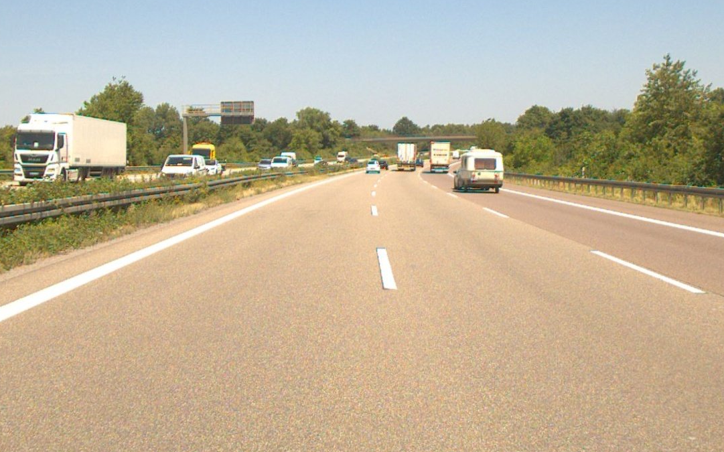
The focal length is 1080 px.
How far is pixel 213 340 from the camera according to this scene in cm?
927

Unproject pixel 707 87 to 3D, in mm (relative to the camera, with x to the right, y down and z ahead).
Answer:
(20371, -7790, 63357)

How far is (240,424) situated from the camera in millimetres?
6439

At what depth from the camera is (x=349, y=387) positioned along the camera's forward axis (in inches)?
290

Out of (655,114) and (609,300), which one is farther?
(655,114)

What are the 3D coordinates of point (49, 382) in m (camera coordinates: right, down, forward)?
(-2.14, 1.02, 7.48)

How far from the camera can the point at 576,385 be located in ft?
24.9

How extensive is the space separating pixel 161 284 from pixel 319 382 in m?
6.19

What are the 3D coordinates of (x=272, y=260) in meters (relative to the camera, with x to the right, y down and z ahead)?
(-1.36, 0.50, 16.56)

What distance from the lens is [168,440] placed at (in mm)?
6029

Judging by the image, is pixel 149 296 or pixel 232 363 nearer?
pixel 232 363

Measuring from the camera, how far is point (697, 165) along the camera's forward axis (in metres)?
48.5

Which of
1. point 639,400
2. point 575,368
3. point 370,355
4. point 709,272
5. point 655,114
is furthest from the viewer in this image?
point 655,114

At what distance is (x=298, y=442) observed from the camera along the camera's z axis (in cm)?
605

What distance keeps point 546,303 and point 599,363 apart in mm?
3557

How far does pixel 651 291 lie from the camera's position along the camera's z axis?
43.0ft

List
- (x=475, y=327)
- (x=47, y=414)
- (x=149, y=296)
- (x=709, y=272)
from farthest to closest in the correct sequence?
(x=709, y=272), (x=149, y=296), (x=475, y=327), (x=47, y=414)

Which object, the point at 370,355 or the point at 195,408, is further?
the point at 370,355

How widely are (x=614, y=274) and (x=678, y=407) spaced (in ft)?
27.5

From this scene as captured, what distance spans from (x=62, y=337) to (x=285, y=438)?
156 inches

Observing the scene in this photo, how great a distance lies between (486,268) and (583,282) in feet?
6.41

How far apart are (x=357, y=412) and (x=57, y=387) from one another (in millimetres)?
2154

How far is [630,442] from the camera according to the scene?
601 cm
